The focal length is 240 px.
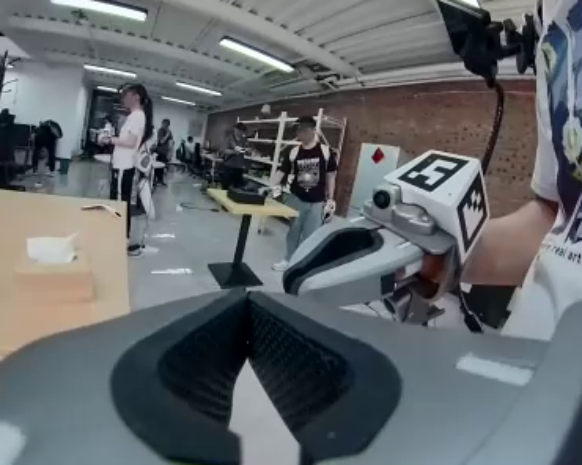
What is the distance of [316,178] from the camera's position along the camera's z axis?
1.925 metres

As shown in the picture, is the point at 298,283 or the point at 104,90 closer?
the point at 298,283

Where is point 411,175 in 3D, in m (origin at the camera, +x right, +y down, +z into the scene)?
(0.121, -0.052, 0.225)

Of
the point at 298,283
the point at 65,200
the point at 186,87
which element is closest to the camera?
the point at 298,283

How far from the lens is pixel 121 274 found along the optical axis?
54.1cm

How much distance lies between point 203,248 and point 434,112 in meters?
3.285

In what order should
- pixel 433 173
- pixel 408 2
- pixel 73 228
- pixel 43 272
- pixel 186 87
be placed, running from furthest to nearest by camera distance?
1. pixel 186 87
2. pixel 408 2
3. pixel 73 228
4. pixel 43 272
5. pixel 433 173

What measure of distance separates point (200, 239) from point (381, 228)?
105.42 inches

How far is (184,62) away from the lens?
3.648 meters

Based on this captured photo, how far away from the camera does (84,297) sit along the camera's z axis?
0.399m

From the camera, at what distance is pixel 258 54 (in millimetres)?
2500

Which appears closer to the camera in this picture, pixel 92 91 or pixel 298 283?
pixel 298 283

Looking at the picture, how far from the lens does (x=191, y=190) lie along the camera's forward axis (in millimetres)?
4747

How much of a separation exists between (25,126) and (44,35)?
91.25 inches

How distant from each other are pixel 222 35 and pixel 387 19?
2349 millimetres

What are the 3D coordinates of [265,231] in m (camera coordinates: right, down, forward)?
(-0.374, -0.006, 3.486)

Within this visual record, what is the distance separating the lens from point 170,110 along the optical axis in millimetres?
4321

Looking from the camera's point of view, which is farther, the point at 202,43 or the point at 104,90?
the point at 104,90

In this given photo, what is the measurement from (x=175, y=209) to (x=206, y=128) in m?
2.570

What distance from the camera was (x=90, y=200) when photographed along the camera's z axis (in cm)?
91.0

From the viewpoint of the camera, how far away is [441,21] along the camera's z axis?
1.522m

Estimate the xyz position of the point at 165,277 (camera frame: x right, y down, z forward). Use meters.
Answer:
(-0.998, 0.405, 1.795)

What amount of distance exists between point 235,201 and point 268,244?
4.380 ft
